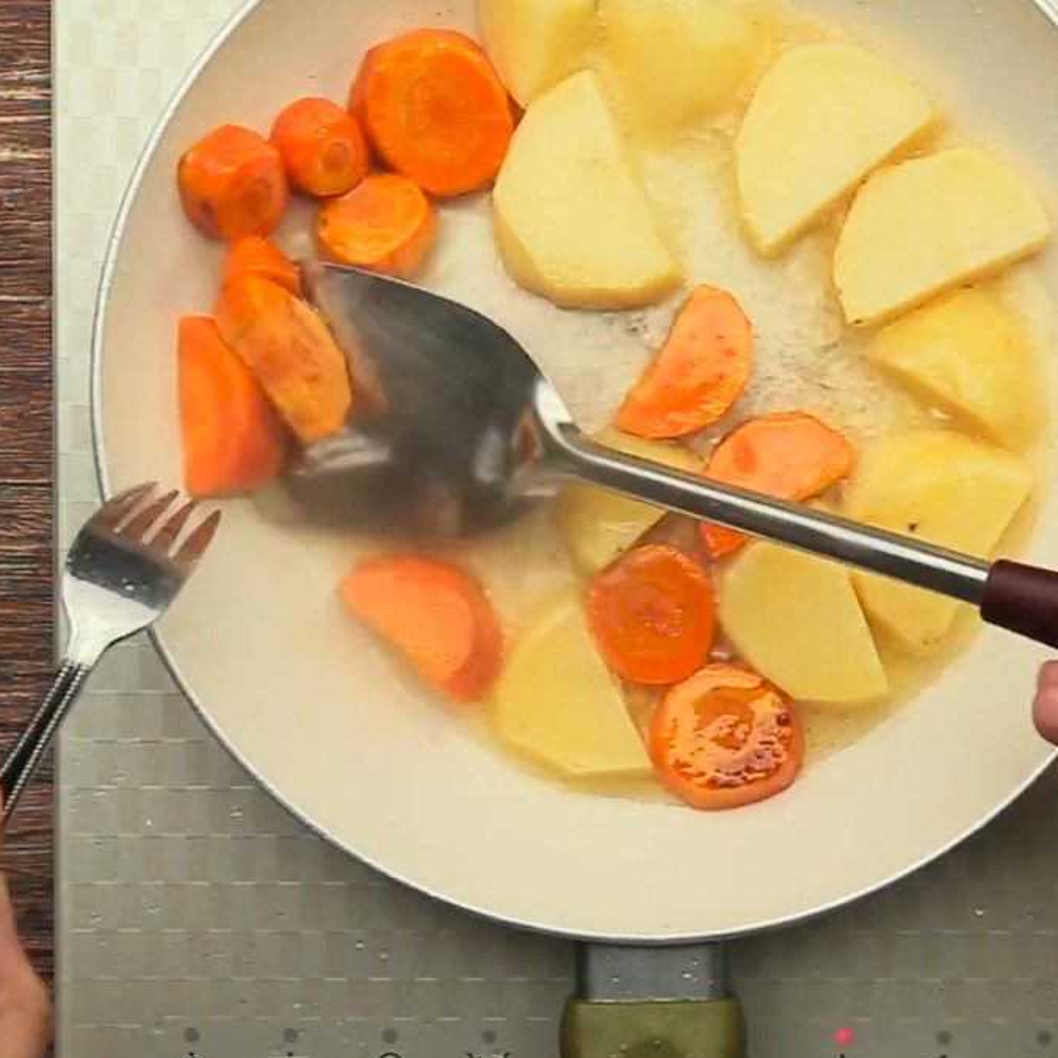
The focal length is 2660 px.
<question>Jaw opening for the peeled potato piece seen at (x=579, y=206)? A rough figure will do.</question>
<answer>Something like 35 mm.</answer>
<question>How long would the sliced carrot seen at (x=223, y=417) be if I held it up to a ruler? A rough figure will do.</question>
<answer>I make the sliced carrot seen at (x=223, y=417) about 41 mm.</answer>
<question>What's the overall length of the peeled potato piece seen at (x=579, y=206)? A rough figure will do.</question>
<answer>It comes to about 51 mm.</answer>
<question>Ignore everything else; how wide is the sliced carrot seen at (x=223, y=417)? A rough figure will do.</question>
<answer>roughly 21 mm</answer>
